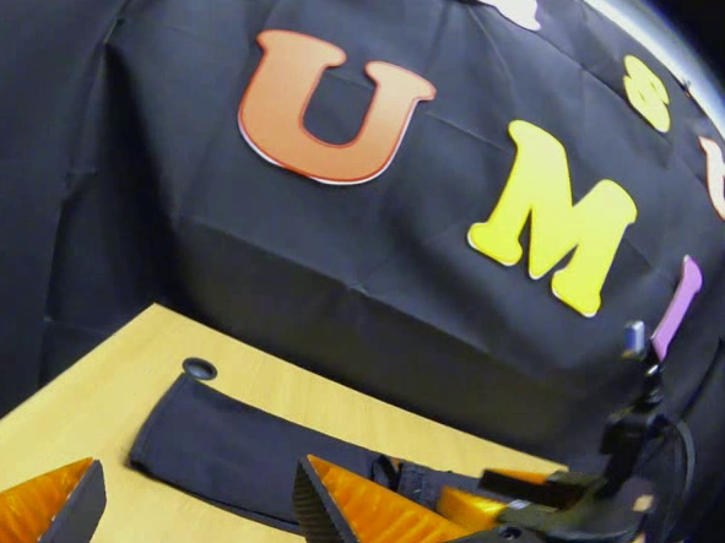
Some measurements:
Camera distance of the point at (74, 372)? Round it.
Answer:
13 in
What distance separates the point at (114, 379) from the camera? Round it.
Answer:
14 in
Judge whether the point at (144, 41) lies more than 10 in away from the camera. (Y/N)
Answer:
Y
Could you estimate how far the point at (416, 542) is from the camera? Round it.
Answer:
3 in
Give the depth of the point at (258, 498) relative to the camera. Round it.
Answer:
12 in
